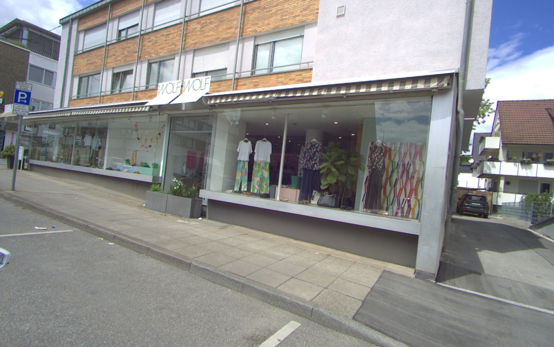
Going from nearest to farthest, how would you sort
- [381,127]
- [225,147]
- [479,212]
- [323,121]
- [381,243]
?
[381,243], [381,127], [323,121], [225,147], [479,212]

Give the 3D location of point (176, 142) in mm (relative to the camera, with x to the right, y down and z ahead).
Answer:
(-3386, -1223, 9475)

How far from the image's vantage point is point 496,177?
2978 centimetres

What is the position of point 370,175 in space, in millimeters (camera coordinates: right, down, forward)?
(2004, -111, 6186)

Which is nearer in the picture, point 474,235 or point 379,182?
point 379,182

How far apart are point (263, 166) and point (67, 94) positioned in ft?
57.8

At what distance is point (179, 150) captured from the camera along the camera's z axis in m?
9.60

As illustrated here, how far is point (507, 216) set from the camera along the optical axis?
21.6m

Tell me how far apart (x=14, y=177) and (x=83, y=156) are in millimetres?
2645

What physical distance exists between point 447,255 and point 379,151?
9.39 ft

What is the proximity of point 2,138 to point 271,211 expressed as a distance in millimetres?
35661

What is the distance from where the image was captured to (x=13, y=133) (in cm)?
2915

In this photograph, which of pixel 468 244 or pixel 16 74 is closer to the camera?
pixel 468 244

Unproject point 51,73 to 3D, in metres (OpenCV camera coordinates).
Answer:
(-24.89, -11.35, 31.30)

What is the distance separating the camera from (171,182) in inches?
371

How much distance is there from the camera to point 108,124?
1174 centimetres

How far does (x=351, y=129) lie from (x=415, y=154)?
2293mm

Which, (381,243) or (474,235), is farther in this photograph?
(474,235)

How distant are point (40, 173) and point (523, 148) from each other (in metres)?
38.2

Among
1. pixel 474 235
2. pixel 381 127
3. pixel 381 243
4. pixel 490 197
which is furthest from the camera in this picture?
pixel 490 197

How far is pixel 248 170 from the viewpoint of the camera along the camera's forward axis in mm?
7801

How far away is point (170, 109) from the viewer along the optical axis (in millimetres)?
8676

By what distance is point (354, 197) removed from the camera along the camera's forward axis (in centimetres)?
818
